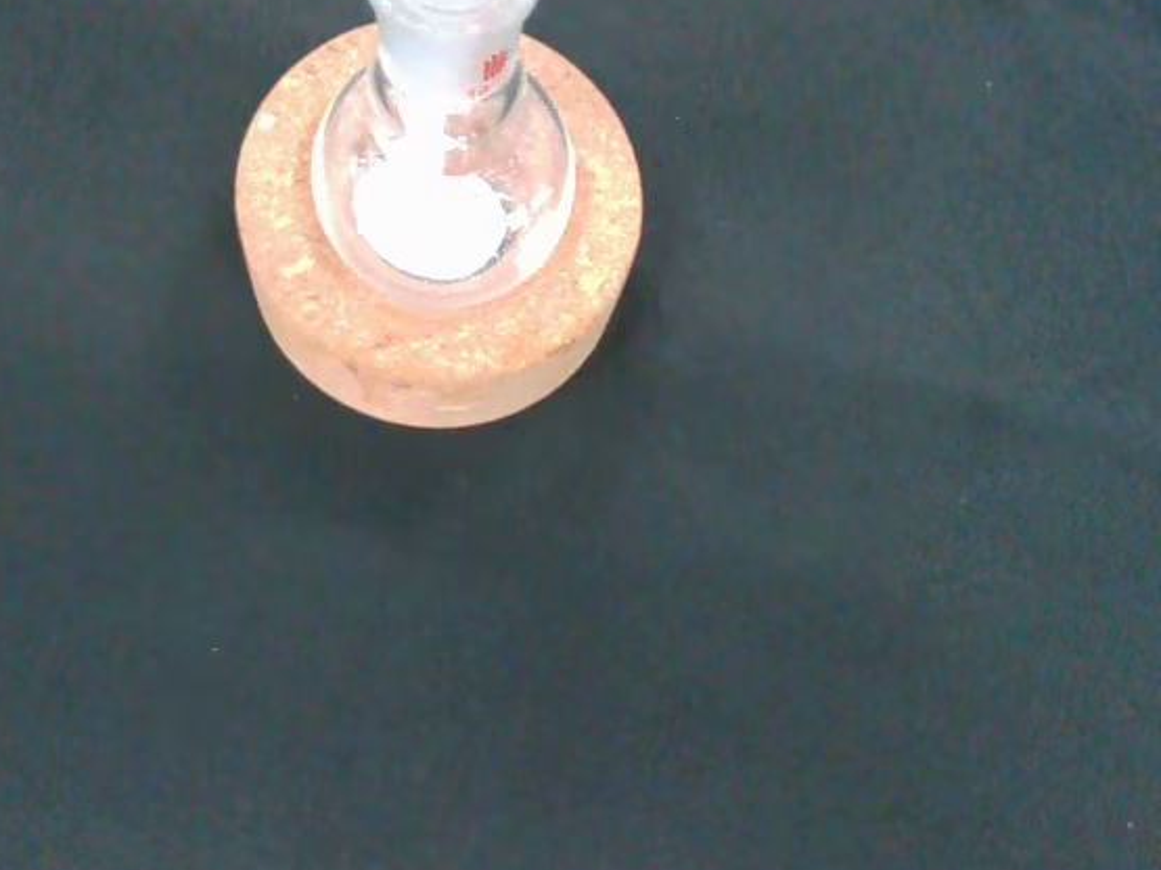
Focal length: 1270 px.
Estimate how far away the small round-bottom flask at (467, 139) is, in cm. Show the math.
Physical size ≈ 4.7 cm
Edges: (325, 115), (574, 158)
Size in pixels = sqrt((574 - 325)^2 + (158 - 115)^2) = 253 px
Distance = focal length * physical size / size in pixels = 1270 * 4.7 / 253 = 23.6 cm
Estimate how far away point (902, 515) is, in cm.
26.3
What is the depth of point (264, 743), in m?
0.24
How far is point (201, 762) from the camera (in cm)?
23.5
